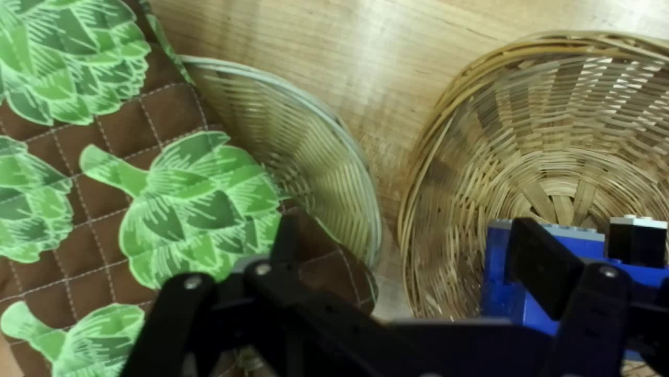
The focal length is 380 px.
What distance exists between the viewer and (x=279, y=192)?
0.559 feet

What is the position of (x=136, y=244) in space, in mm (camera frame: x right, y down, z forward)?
(-89, 25, 171)

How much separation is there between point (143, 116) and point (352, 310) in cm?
12.8

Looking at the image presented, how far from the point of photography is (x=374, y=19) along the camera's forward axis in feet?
0.71

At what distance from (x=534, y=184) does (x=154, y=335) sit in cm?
19.9

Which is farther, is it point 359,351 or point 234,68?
point 234,68

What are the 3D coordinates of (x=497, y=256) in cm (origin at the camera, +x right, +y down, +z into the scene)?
(8.7, 3.6, 20.5)

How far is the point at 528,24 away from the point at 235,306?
203 millimetres

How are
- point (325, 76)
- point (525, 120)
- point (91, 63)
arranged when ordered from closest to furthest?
1. point (91, 63)
2. point (525, 120)
3. point (325, 76)

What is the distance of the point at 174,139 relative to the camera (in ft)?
0.54

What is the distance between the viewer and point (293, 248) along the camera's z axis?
130 millimetres

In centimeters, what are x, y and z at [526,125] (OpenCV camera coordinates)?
(9.7, -3.2, 19.5)

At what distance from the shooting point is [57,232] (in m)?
0.17

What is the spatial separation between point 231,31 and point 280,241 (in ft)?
0.50

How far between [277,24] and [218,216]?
0.402ft

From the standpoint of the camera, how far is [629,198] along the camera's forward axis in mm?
207

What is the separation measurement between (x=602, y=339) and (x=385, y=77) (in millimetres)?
171

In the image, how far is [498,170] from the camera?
210mm

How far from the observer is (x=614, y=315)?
8.9cm

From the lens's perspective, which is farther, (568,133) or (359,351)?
(568,133)

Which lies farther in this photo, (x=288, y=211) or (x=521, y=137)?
(x=521, y=137)

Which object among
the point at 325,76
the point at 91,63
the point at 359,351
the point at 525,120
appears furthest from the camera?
the point at 325,76

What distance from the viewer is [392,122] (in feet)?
0.73
